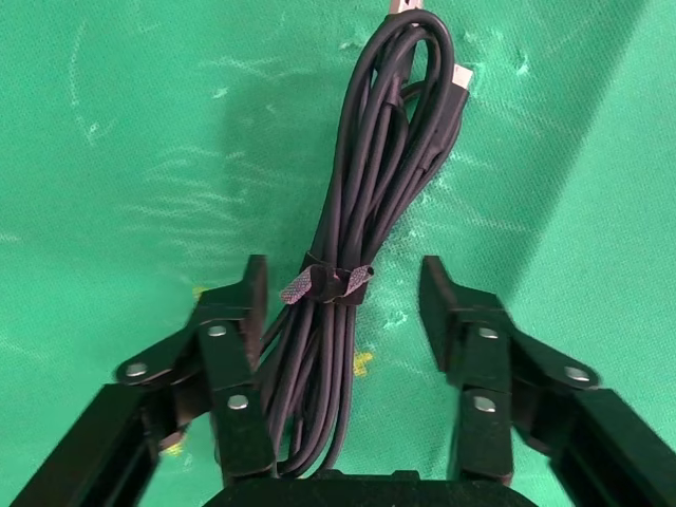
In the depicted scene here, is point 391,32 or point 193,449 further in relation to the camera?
point 193,449

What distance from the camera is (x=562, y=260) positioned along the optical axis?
7.33 inches

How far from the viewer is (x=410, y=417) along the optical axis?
196 millimetres

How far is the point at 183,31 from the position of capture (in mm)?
160

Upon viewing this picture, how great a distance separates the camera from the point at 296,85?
0.167 metres

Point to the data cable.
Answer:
(368, 202)

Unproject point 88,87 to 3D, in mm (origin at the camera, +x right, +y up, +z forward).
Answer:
(-90, 60, 161)

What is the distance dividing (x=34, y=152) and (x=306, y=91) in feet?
0.336

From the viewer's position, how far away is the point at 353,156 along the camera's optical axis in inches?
5.93

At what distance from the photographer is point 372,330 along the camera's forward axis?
0.187 meters

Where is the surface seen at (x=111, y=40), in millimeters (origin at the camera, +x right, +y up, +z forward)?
(-80, 75, 159)

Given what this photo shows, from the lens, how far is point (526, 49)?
0.559ft

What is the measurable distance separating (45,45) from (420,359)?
0.184 metres

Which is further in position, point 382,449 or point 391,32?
point 382,449

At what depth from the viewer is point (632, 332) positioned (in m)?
0.195

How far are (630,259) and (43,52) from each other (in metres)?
0.235

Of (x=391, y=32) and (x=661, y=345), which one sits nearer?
(x=391, y=32)
